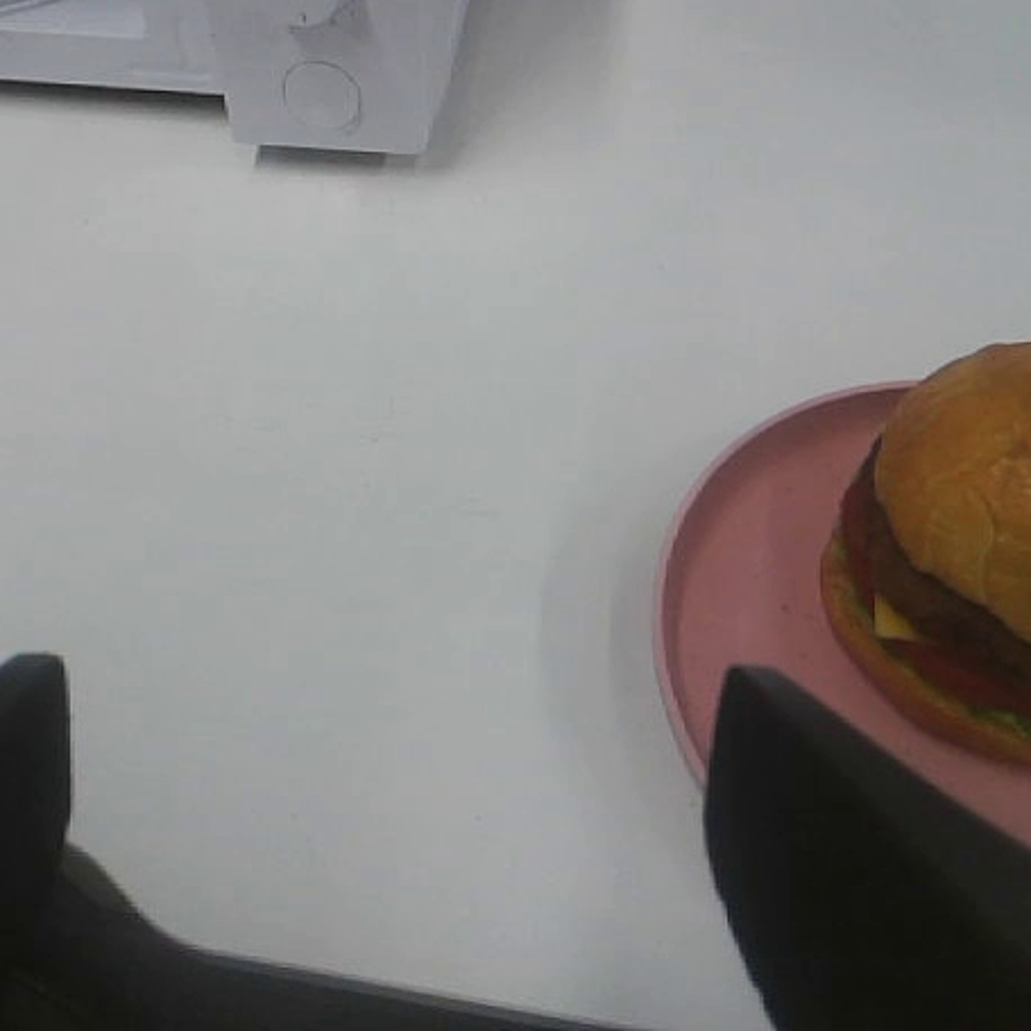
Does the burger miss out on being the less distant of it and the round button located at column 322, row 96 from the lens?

no

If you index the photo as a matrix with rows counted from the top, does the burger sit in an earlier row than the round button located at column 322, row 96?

no

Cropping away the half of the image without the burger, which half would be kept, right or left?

right

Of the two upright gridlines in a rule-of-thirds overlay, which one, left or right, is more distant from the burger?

left

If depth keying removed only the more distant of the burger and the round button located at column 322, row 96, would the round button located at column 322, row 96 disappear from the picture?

yes

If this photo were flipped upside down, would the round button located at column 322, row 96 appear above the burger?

no

